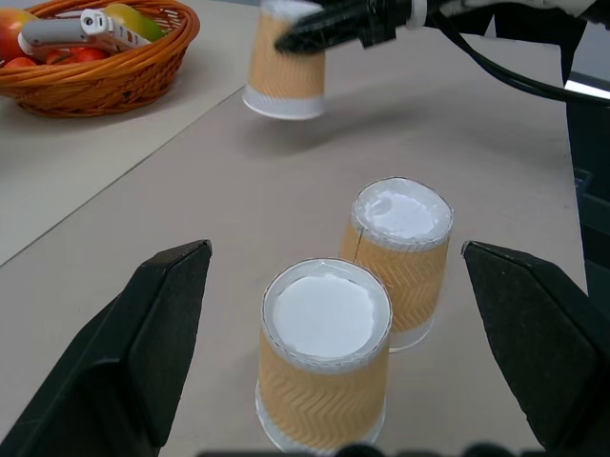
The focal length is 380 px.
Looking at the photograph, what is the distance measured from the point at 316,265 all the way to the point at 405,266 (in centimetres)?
4.7

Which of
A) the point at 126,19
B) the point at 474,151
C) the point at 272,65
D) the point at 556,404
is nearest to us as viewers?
the point at 556,404

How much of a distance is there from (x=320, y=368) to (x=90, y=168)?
0.31 meters

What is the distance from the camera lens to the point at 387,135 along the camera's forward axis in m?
0.38

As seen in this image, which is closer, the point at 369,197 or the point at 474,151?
the point at 369,197

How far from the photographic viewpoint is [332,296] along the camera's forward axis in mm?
154

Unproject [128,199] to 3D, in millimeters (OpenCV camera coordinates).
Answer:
(-147, -26, 315)

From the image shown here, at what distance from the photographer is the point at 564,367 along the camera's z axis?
65mm

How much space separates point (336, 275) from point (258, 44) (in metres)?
0.24

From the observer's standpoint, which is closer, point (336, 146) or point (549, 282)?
point (549, 282)

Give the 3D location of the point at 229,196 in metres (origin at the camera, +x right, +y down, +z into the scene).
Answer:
(-0.063, -0.028, 0.318)

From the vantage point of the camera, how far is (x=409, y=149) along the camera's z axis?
36.8cm

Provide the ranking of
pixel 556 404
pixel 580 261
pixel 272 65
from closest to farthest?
pixel 556 404, pixel 580 261, pixel 272 65

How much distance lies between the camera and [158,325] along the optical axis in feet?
0.22

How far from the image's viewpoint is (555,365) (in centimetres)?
6.7

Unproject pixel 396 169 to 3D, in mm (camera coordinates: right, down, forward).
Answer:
(84, -55, 344)

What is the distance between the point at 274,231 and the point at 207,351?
0.344 ft

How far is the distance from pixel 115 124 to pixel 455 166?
349mm

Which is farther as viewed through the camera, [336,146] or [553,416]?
[336,146]

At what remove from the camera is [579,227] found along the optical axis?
0.29m

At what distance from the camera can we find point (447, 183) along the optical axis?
0.33 m

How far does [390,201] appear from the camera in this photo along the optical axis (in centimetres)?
19.9

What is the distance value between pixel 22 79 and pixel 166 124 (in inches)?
4.99
